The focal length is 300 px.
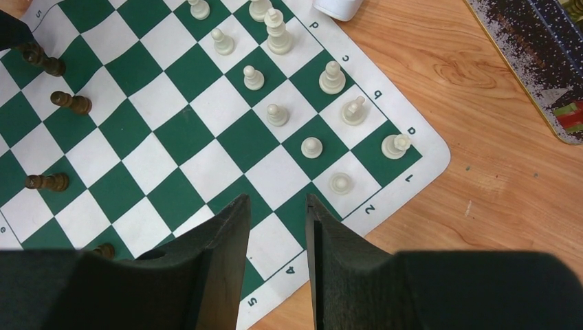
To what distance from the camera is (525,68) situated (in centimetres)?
20.4

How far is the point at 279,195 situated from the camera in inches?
8.87

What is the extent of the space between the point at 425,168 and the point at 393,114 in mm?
46

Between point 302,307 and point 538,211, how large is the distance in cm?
18.2

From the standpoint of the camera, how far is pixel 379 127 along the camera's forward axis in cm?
22.2

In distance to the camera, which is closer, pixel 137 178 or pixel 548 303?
pixel 548 303

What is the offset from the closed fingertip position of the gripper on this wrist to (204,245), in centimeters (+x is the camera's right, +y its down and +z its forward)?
(-1.8, 0.4, -6.7)

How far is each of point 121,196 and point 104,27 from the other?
0.485 ft

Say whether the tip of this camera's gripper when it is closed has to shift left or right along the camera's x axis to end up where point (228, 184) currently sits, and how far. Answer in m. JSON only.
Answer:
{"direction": "left", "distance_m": 0.041}

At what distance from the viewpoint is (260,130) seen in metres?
0.23

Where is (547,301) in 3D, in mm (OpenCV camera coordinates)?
(27, 14, 30)

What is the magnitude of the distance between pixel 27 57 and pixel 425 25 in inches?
12.32

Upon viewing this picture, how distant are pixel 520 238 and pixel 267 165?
187mm

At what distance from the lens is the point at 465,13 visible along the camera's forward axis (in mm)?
224

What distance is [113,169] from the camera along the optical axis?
242 mm

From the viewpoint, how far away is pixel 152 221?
0.769ft

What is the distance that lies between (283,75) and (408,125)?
10.2cm

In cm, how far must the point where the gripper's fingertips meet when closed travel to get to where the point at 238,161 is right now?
9.1

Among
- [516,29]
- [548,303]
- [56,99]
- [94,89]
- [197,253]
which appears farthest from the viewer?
[94,89]

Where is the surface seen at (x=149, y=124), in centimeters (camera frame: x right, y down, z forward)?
(-11.4, -3.2, 24.2)

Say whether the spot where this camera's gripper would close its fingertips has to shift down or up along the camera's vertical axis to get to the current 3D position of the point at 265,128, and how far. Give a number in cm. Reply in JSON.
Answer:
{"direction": "up", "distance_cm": 4.6}

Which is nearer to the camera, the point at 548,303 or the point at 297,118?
the point at 548,303

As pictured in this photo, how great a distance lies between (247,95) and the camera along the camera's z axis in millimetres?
235

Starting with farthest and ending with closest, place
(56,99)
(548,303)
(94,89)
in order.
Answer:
(94,89), (56,99), (548,303)

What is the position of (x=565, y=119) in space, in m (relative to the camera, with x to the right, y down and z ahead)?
(0.185, -0.029, 0.196)

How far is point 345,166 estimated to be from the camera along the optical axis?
222mm

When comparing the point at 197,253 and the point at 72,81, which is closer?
the point at 197,253
